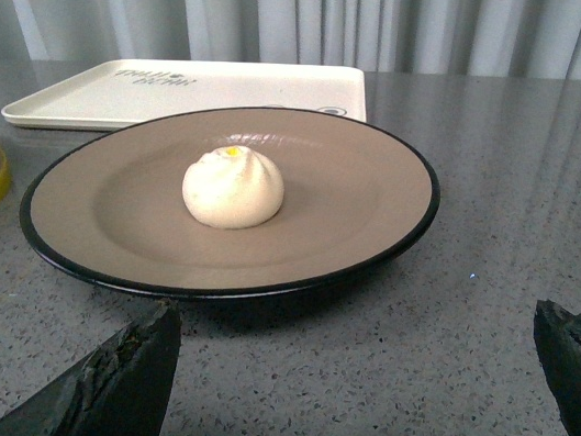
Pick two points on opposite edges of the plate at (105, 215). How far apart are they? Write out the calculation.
True size ≈ 20.9 cm
Edge pixels: (20, 216), (438, 190)
Size in pixels = sqrt((438 - 20)^2 + (216 - 190)^2) = 419 px
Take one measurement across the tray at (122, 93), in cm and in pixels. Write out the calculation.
True size ≈ 40.5 cm
Edge pixels: (26, 97), (364, 86)
Size in pixels = sqrt((364 - 26)^2 + (97 - 86)^2) = 338 px
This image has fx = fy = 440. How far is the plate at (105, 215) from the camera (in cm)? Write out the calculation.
Depth = focal length * true size / size in pixels = 440 * 20.9 / 419 = 21.9 cm
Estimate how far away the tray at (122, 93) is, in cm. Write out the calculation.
Depth = focal length * true size / size in pixels = 440 * 40.5 / 338 = 52.7 cm
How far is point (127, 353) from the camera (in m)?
0.077
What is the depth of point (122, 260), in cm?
19.2
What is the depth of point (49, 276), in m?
0.243
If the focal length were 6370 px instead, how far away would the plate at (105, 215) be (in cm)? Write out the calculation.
Depth = focal length * true size / size in pixels = 6370 * 20.9 / 419 = 317.7 cm
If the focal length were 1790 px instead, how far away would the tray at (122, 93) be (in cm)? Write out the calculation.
Depth = focal length * true size / size in pixels = 1790 * 40.5 / 338 = 214.5 cm
